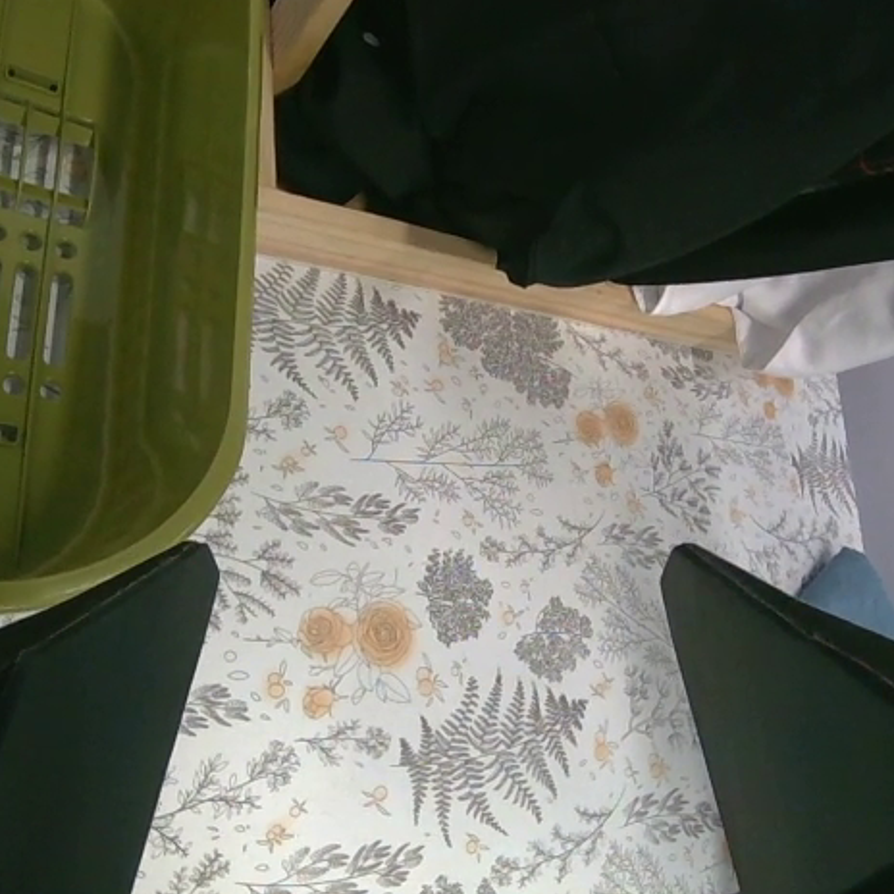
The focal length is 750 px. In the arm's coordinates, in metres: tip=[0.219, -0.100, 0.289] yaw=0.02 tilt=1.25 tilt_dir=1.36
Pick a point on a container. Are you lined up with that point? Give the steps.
Container: at (47, 153)
Where the gripper would land if it went straight down: (119, 644)
Error right in the picture ≈ -0.072 m
Error up in the picture ≈ 0.248 m
Picture right, in the arm's axes = (cos(yaw), sin(yaw)) = (cos(0.02), sin(0.02)) = (1.000, 0.020)
Picture up, in the arm's axes = (-sin(yaw), cos(yaw)) = (-0.020, 1.000)
Move = error right · picture right + error up · picture up = -0.072 · (1.000, 0.020) + 0.248 · (-0.020, 1.000) = (-0.077, 0.247) m
Target = tip + move = (0.219, -0.100) + (-0.077, 0.247) = (0.142, 0.147) m
Length of the move = √((-0.077)² + 0.247²) = 0.259 m
Lined up (within 0.02 m)? 0.259 ≥ 0.02, so no
